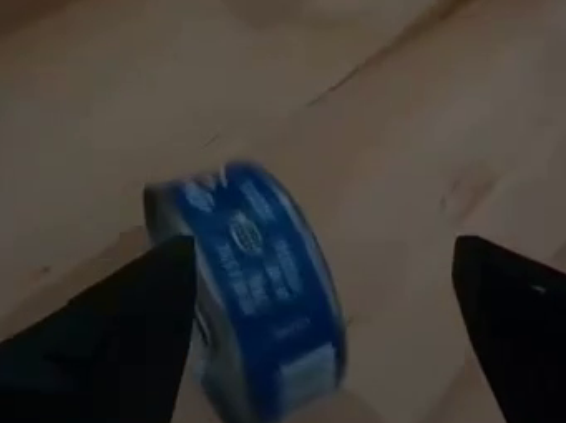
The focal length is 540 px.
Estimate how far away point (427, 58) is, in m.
0.293
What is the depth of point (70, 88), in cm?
24.0
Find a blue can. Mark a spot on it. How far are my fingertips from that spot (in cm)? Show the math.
Where the fingertips would meet: at (332, 257), depth: about 11.0 cm
Blue can: at (269, 325), depth: about 13.7 cm
Forward = object depth - fingertip depth = 13.7 - 11.0 = 2.7 cm
Right of the fingertips: about -1.3 cm
Down from the fingertips: about 2.2 cm
Total distance = sqrt(forward^2 + right^2 + down^2) = sqrt(2.7^2 + (-1.3)^2 + 2.2^2) = 3.7 cm
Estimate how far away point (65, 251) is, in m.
0.211
